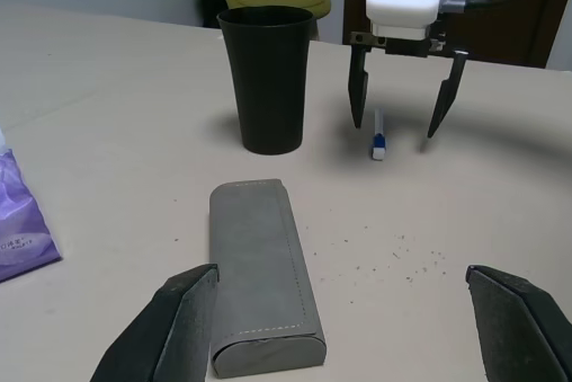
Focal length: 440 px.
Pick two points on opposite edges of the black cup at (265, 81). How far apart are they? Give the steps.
Real size ≈ 13.3 cm
Endpoints: (265, 7), (265, 153)
Apparent size = 153 - 7 = 146 px
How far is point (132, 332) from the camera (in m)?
0.09
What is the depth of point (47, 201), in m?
0.36
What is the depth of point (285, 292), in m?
0.24
